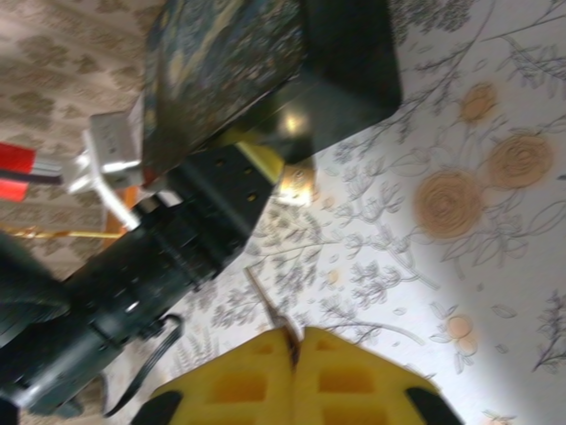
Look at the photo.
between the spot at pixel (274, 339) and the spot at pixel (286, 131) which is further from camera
spot at pixel (286, 131)

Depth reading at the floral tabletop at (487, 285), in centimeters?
17.6

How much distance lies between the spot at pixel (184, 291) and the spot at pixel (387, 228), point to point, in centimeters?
13.4

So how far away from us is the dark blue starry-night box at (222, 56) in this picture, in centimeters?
23.8

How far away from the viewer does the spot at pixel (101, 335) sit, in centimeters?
20.0

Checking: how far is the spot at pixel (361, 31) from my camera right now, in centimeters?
20.3

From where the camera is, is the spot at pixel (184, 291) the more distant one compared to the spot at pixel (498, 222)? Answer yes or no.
yes

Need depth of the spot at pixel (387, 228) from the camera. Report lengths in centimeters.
22.5

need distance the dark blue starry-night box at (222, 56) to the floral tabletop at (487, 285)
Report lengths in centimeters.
21.0

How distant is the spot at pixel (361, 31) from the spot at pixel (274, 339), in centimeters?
18.4

